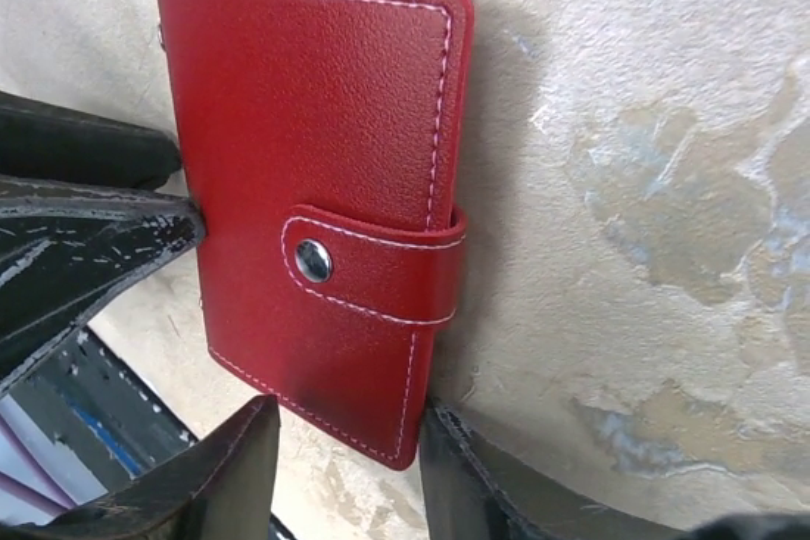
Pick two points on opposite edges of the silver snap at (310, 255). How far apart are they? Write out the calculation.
Physical size ≈ 1.0 cm
Edges: (303, 240), (323, 281)
Size in the image = √((323 - 303)² + (281 - 240)²) = 46 px
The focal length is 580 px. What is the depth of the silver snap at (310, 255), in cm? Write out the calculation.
Depth = focal length × physical size / size in the image = 580 × 1.0 / 46 = 12.6 cm
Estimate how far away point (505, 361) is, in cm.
13.0
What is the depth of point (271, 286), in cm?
14.5
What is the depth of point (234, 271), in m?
0.154
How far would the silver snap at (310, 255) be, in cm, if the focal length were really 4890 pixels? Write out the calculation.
Depth = focal length × physical size / size in the image = 4890 × 1.0 / 46 = 106.3 cm
